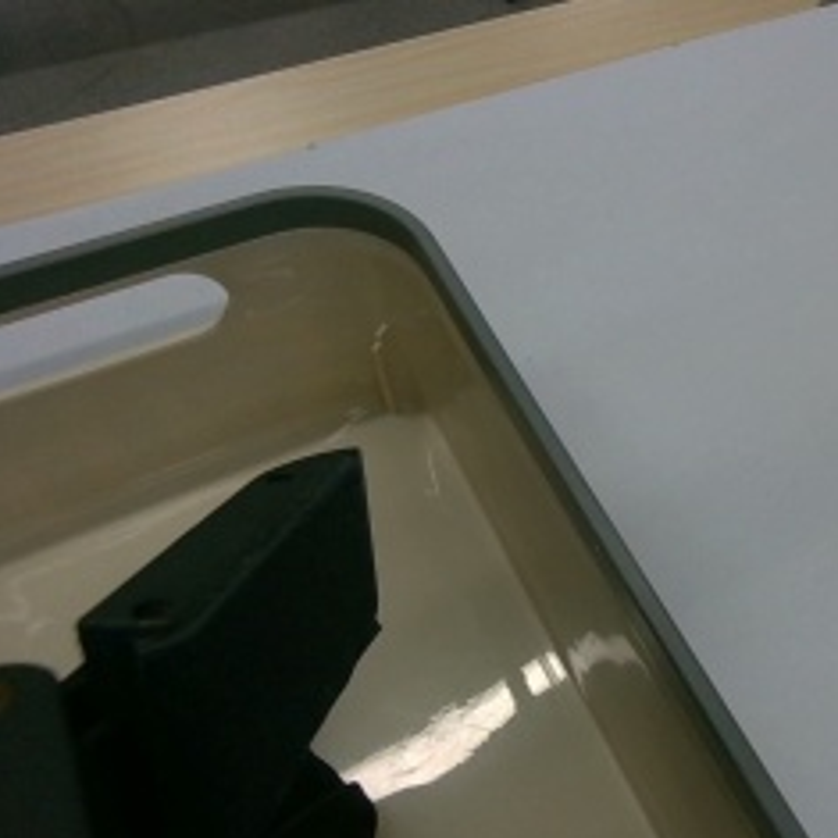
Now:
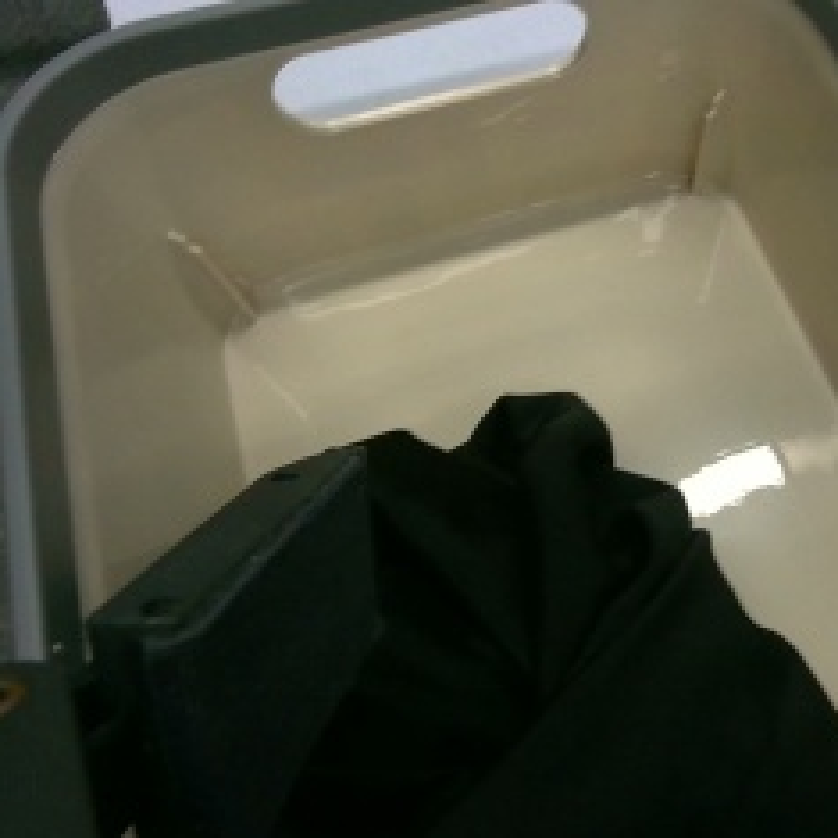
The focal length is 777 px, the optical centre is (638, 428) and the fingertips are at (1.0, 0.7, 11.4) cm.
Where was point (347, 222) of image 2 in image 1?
[7, 494]
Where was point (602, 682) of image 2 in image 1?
out of view
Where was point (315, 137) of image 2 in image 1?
out of view
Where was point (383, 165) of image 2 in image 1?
[31, 438]
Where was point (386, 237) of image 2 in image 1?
[63, 500]
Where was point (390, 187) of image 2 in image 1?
[48, 455]
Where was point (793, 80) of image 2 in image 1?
[424, 316]
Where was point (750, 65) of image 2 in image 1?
[395, 304]
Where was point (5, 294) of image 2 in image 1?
out of view
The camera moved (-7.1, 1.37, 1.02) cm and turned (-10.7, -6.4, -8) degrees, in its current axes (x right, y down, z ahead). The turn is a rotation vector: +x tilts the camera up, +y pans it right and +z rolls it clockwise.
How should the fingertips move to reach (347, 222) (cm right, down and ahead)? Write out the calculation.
Same point in image 1: (7, 494)
Lens distortion: small
With the camera's turn undone = (7, 494) rotated by (10.7, 6.4, 8) degrees = (140, 272)
Shift in x = 140 − 347 = -207 px
Pixels from centre = 140 − 638 = -498 px
Depth = (focal length × move right − pixels from centre × move ahead) ÷ shift = (777 × (-7.1) − (-498) × 1.02) ÷ (-207) = (-5516.7 − (-507.96)) ÷ (-207) = -5008.74 ÷ (-207) = 24.2 cm
Right of the camera = (x − centre x) × depth ÷ focal length = (347 − 638) × 24.2 ÷ 777 = -9.1 cm
Down from the camera = (y − centre y) × depth ÷ focal length = (222 − 428) × 24.2 ÷ 777 = -6.4 cm
Offset = (right, down, depth) − fingertips = (-9.1, -6.4, 24.2) − (1.0, 0.7, 11.4) = (-10.1, -7.1, 12.8) cm
Between the fingers? no
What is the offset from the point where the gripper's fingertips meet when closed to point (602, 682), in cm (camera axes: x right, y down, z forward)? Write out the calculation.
Same point in image 1: out of view, so can't triangulate
Depth by eye ≈ 14.8 cm
Right of the camera = (x − centre x) × depth ÷ focal length = (602 − 638) × 14.8 ÷ 777 = -0.7 cm
Down from the camera = (y − centre y) × depth ÷ focal length = (682 − 428) × 14.8 ÷ 777 = 4.8 cm
Offset = (right, down, depth) − fingertips = (-0.7, 4.8, 14.8) − (1.0, 0.7, 11.4) = (-1.7, 4.1, 3.4) cm
Between the fingers? no
